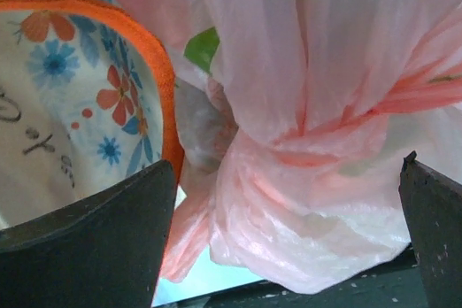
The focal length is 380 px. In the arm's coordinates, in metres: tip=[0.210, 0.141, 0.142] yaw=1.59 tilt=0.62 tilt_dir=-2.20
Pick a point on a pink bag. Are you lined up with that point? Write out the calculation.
Pink bag: at (335, 17)
Spot straight below the gripper: (349, 102)
Offset right in the picture ≈ -0.020 m
Offset up in the picture ≈ 0.036 m
Picture right, in the arm's axes = (cos(yaw), sin(yaw)) = (cos(1.59), sin(1.59)) = (-0.019, 1.000)
Picture up, in the arm's axes = (-sin(yaw), cos(yaw)) = (-1.000, -0.019)
Move = offset right · picture right + offset up · picture up = -0.020 · (-0.019, 1.000) + 0.036 · (-1.000, -0.019) = (-0.036, -0.021) m
Target = tip + move = (0.210, 0.141) + (-0.036, -0.021) = (0.174, 0.120) m
Length of the move = √((-0.036)² + (-0.021)²) = 0.042 m
Lined up (within 0.02 m)? 0.042 ≥ 0.02, so no
